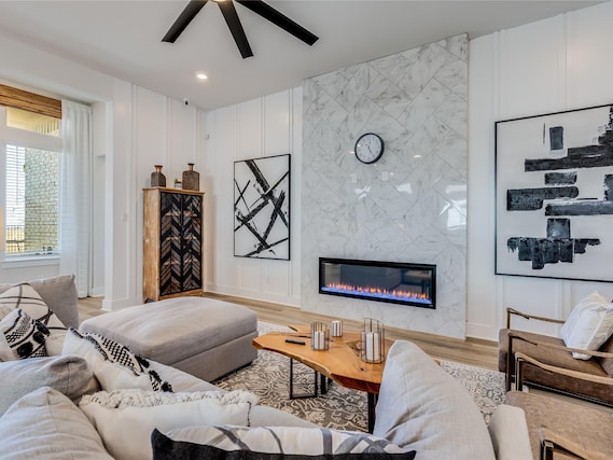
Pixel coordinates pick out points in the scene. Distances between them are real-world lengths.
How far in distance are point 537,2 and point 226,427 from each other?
3.90 metres

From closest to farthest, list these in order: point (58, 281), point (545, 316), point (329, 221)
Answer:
point (58, 281) → point (545, 316) → point (329, 221)

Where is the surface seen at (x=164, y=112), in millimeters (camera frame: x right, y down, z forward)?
(-2196, -1823, 5141)

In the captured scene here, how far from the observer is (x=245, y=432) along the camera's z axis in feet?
2.02

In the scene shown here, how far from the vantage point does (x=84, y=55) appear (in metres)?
3.95

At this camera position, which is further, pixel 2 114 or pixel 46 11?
pixel 2 114

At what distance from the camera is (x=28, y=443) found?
65 centimetres

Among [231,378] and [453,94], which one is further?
[453,94]

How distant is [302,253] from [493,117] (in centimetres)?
274

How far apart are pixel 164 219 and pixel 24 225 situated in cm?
214

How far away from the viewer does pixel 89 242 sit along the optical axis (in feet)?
17.8

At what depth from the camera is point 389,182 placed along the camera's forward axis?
3.76m

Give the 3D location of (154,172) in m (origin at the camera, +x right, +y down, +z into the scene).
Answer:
(-2.19, -0.83, 4.81)

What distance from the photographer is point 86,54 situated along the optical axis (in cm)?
392

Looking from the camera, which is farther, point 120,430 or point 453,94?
point 453,94

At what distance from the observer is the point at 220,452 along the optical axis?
556 mm

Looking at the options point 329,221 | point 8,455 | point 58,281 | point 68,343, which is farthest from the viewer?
point 329,221

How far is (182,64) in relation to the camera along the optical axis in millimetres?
4060

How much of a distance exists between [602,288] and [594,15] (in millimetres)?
2438

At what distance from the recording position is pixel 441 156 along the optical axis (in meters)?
3.44

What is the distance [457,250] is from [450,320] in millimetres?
746

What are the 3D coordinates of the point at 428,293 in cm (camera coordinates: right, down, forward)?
(133, 69, 345)

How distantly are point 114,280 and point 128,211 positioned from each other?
0.98 meters
